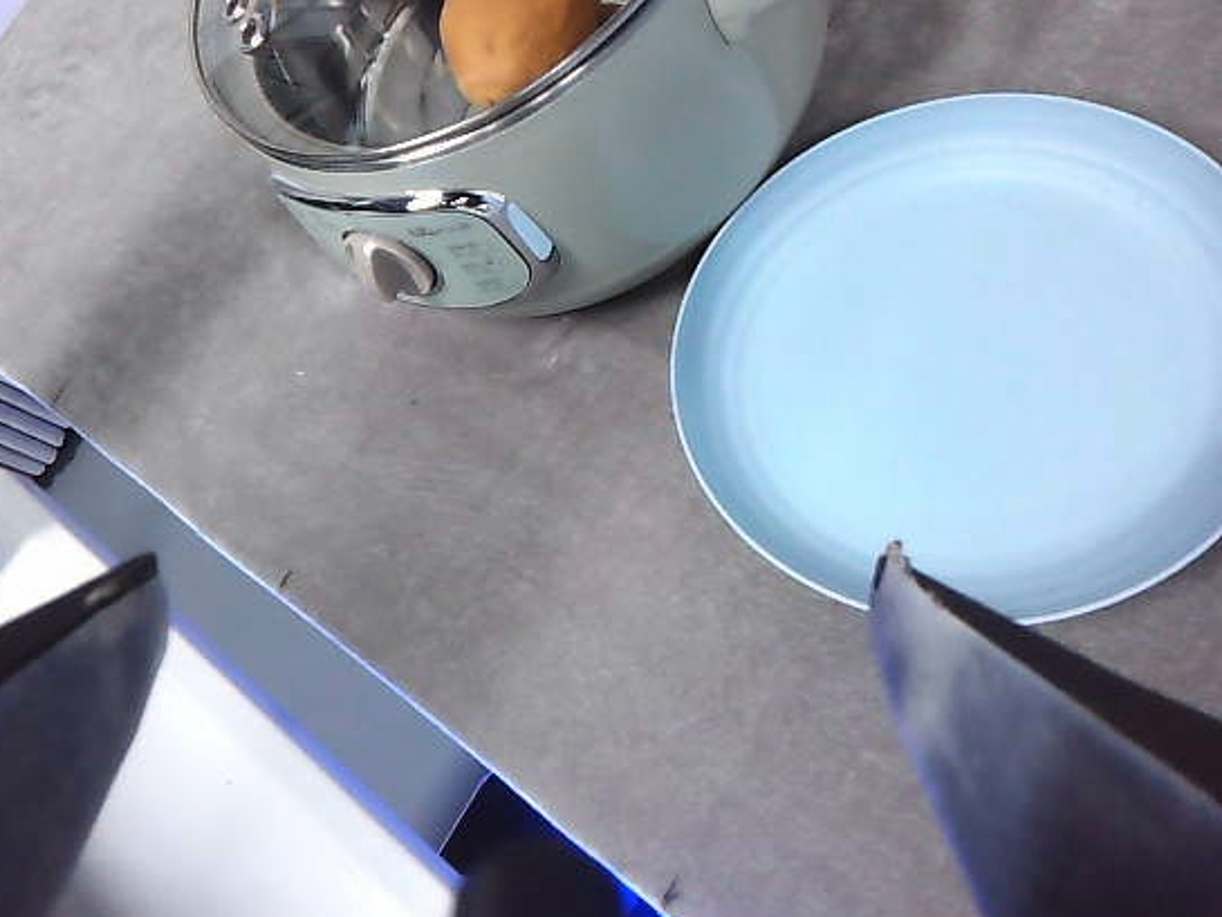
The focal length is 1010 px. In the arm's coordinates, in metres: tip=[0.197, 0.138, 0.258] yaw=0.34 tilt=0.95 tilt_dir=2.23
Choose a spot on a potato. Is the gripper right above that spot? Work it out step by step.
Potato: at (521, 3)
Spot straight below the gripper: (816, 814)
Error right in the image ≈ -0.060 m
Error up in the image ≈ 0.291 m
Image right, in the arm's axes = (cos(yaw), sin(yaw)) = (cos(0.34), sin(0.34)) = (0.943, 0.333)
Image up, in the arm's axes = (-sin(yaw), cos(yaw)) = (-0.333, 0.943)
Move = error right × image right + error up × image up = -0.060 × (0.943, 0.333) + 0.291 × (-0.333, 0.943) = (-0.153, 0.254) m
Goal = tip + move = (0.197, 0.138) + (-0.153, 0.254) = (0.044, 0.392) m
Length of the move = √((-0.153)² + 0.254²) = 0.297 m
Lined up (within 0.02 m)? 0.297 ≥ 0.02, so no
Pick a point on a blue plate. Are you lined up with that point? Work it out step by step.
Blue plate: at (949, 332)
Spot straight below the gripper: (816, 814)
Error right in the image ≈ 0.073 m
Error up in the image ≈ 0.160 m
Image right, in the arm's axes = (cos(yaw), sin(yaw)) = (cos(0.34), sin(0.34)) = (0.943, 0.333)
Image up, in the arm's axes = (-sin(yaw), cos(yaw)) = (-0.333, 0.943)
Move = error right × image right + error up × image up = 0.073 × (0.943, 0.333) + 0.160 × (-0.333, 0.943) = (0.016, 0.175) m
Goal = tip + move = (0.197, 0.138) + (0.016, 0.175) = (0.213, 0.313) m
Length of the move = √(0.016² + 0.175²) = 0.176 m
Lined up (within 0.02 m)? 0.176 ≥ 0.02, so no
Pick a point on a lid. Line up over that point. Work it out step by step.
Lid: at (321, 66)
Spot straight below the gripper: (816, 814)
Error right in the image ≈ -0.164 m
Error up in the image ≈ 0.309 m
Image right, in the arm's axes = (cos(yaw), sin(yaw)) = (cos(0.34), sin(0.34)) = (0.943, 0.333)
Image up, in the arm's axes = (-sin(yaw), cos(yaw)) = (-0.333, 0.943)
Move = error right × image right + error up × image up = -0.164 × (0.943, 0.333) + 0.309 × (-0.333, 0.943) = (-0.258, 0.237) m
Goal = tip + move = (0.197, 0.138) + (-0.258, 0.237) = (-0.061, 0.375) m
Length of the move = √((-0.258)² + 0.237²) = 0.350 m
Lined up before moving (within 0.02 m)? 0.350 ≥ 0.02, so no
